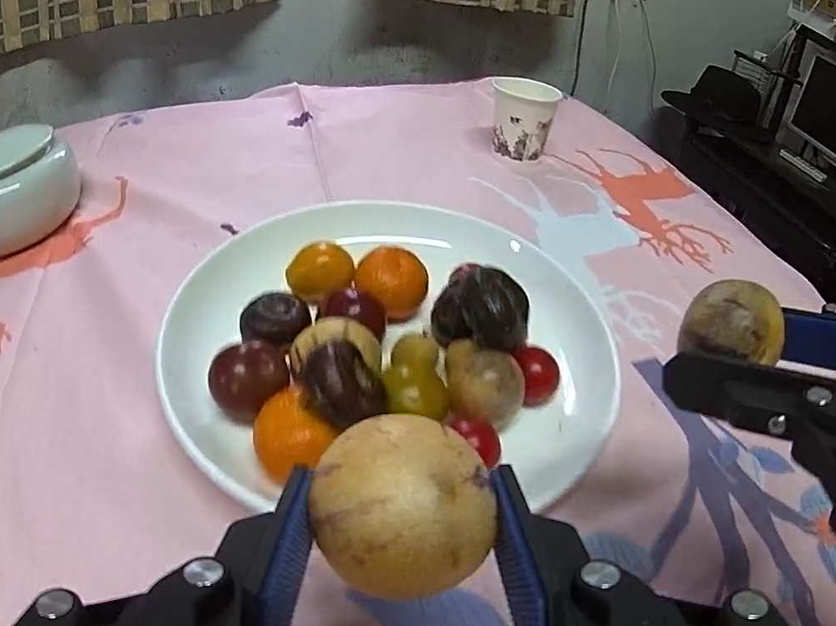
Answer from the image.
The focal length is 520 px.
As far as I can tell, the paper cup at x=522, y=116 is 46 cm from the camera.
The actual distance between the white plate at x=583, y=349 and the paper cup at x=522, y=116 is close to 28 cm.
To grasp the round tan fruit at x=404, y=503, the gripper must open about 4 cm.
Between the round tan fruit at x=404, y=503 and the pale green lidded jar at x=10, y=195, the object deeper in the scene is the pale green lidded jar.
